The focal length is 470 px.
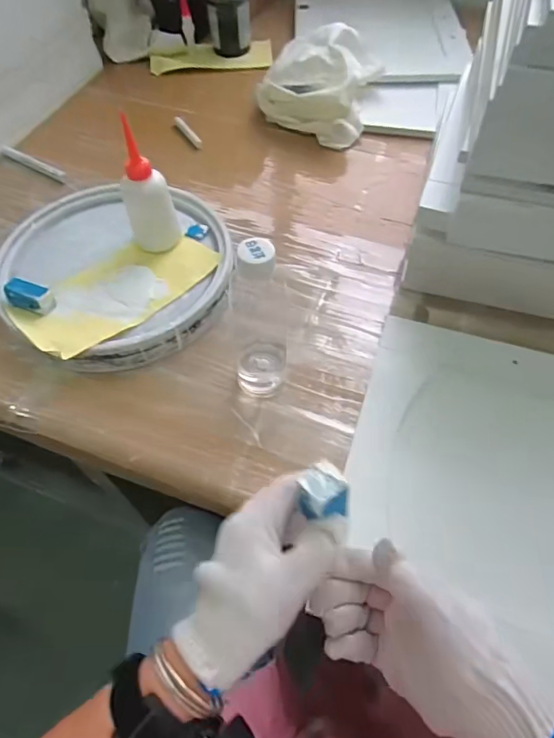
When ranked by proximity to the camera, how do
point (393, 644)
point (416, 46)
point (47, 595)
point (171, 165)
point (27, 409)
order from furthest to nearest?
point (47, 595) → point (416, 46) → point (171, 165) → point (27, 409) → point (393, 644)

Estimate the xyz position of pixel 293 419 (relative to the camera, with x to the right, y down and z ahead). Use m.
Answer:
(0.018, 0.055, 0.514)

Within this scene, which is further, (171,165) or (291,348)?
(171,165)

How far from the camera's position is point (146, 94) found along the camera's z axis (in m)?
0.878

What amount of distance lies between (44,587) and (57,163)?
1.132m

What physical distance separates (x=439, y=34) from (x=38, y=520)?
1.527m

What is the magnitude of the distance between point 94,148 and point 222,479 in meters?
0.618

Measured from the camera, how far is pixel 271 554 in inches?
12.04

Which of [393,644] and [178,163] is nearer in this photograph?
[393,644]

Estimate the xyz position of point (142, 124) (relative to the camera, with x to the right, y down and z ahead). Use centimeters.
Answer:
(-22.8, -41.5, 80.4)

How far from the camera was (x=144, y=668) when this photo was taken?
0.300 metres

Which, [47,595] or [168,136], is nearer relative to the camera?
[168,136]

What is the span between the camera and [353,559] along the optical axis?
349 millimetres

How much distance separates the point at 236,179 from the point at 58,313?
359mm

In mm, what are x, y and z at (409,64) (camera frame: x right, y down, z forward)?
(242, -558, 867)

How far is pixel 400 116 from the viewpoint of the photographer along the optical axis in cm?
85.7

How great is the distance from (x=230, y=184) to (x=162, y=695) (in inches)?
26.33

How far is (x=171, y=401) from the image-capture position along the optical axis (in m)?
0.534

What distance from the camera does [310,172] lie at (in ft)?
2.517

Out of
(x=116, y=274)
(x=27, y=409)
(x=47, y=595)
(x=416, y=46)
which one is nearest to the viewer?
(x=27, y=409)

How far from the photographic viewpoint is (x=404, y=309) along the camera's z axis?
0.601 meters

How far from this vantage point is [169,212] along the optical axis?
0.592 metres

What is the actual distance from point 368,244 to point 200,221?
0.232m
